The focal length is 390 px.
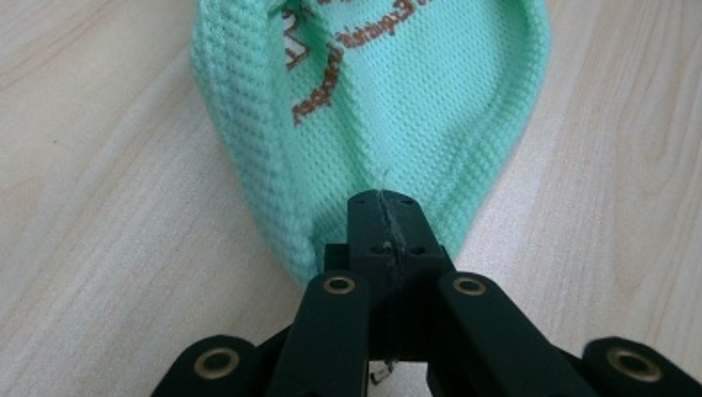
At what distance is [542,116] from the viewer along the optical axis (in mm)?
139

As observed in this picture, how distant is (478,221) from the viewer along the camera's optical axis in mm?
119

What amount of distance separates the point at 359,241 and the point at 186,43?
0.300ft

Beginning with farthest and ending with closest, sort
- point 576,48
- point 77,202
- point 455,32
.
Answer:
point 576,48, point 455,32, point 77,202

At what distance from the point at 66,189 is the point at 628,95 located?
19.3 cm

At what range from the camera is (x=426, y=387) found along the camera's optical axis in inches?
3.98

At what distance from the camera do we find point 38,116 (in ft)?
0.36

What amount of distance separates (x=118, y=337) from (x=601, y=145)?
0.539 feet

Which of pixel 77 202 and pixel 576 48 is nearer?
pixel 77 202

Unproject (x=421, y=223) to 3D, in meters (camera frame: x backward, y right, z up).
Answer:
(-0.087, 0.016, -0.006)

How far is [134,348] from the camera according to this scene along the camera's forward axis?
0.10 meters

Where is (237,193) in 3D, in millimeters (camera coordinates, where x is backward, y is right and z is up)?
(-112, -33, 2)

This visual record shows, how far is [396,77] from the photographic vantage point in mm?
115

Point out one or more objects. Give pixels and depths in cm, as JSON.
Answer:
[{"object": "green knit", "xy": [387, 120], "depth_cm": 10.9}]

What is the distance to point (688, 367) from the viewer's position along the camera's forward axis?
0.12 meters

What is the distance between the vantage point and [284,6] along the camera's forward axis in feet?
0.36

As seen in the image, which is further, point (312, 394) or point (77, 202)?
point (77, 202)

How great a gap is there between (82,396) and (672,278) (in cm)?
17.7
